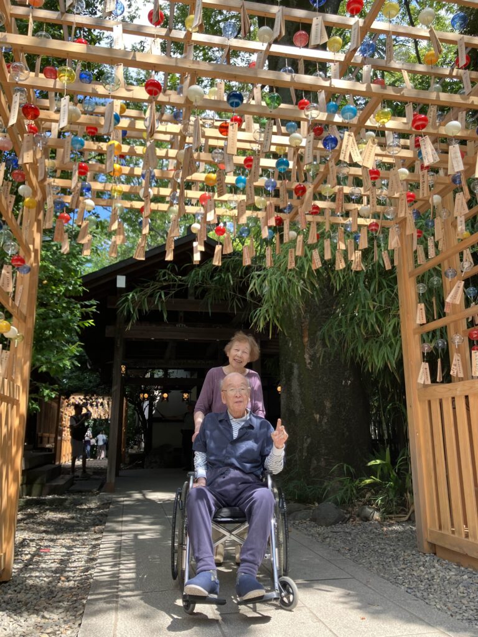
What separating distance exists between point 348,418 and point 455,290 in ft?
8.51

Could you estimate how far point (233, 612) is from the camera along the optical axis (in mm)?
2240

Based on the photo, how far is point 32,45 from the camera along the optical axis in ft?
6.74

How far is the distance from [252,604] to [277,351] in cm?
636

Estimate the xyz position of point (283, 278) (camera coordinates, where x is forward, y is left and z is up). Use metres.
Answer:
(4.94, -0.42, 0.38)

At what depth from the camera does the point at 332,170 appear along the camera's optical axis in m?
2.87

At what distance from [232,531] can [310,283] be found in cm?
316

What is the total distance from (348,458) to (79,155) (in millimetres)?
3715

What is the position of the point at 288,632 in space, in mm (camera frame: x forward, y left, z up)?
(2031, -192, -1221)

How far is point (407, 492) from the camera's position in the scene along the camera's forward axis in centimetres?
463

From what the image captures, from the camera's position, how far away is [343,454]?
5.22 meters

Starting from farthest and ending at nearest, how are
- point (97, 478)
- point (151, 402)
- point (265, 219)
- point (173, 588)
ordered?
point (151, 402), point (97, 478), point (265, 219), point (173, 588)

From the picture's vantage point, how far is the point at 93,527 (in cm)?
484

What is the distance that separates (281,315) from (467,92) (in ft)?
11.3

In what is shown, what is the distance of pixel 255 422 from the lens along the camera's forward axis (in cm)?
275

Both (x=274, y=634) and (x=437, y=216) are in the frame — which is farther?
(x=437, y=216)

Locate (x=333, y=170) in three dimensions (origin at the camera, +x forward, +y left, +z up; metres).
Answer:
(2.87, -0.52, 0.81)

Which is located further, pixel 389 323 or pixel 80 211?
pixel 389 323

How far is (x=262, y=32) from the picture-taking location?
84.7 inches

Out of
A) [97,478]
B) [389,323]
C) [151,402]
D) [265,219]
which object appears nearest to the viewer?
[265,219]

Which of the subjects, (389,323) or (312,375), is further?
(312,375)

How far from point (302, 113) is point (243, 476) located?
1.77m

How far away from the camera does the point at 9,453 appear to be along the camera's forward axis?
2.73 m
